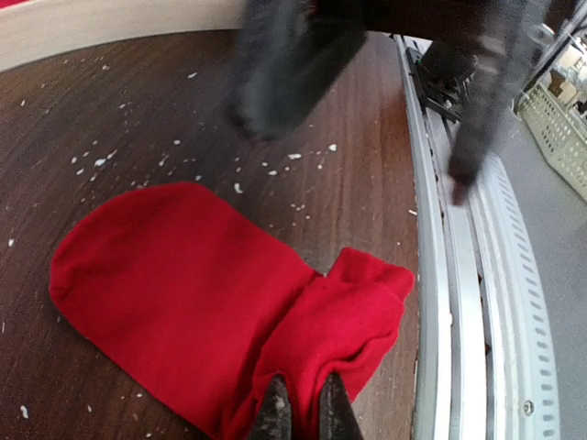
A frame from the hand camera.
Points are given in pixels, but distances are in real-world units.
The point at (190, 70) lies at a distance from the point at (271, 82) of about 18.2 cm.
Depth-wise, of the point at (190, 70) and the point at (271, 82), the nearer is the point at (271, 82).
The Euclidean distance from the point at (431, 293) to the point at (500, 410) measures 8.4 cm.
The picture puts the point at (83, 142) at a depth of 13.5 cm.
